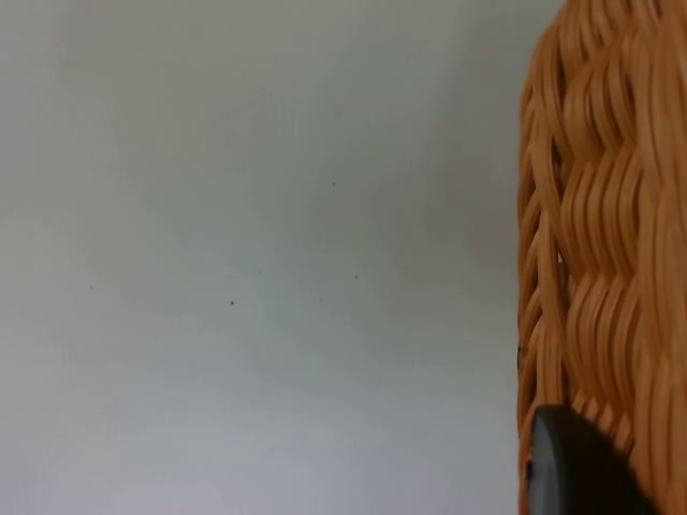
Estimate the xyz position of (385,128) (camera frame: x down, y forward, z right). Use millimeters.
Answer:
(-64, 299, 17)

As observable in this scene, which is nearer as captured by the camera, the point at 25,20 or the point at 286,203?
the point at 25,20

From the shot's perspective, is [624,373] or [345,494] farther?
[345,494]

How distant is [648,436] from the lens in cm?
8.1

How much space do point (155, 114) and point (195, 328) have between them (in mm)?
85

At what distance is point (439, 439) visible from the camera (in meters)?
0.31

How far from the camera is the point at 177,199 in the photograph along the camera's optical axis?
258mm

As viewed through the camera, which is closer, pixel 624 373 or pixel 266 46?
pixel 624 373

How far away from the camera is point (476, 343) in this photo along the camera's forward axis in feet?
1.04

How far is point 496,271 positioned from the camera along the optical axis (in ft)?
1.06

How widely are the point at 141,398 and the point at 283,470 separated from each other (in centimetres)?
6.7

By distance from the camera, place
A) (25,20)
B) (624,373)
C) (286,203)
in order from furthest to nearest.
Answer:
(286,203), (25,20), (624,373)

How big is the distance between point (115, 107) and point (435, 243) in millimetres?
150

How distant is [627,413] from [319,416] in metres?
0.20

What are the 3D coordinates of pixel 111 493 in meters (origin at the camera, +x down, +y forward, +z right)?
(0.083, 0.245, -0.087)

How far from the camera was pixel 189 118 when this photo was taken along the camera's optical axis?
0.855 ft

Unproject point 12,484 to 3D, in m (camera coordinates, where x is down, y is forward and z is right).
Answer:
(0.075, 0.231, -0.117)

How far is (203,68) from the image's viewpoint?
0.26 meters

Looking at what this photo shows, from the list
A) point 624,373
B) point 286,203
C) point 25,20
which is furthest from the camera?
point 286,203

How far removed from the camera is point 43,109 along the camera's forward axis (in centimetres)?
23.8

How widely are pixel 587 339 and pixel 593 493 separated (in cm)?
2.2

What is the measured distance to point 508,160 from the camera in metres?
0.33
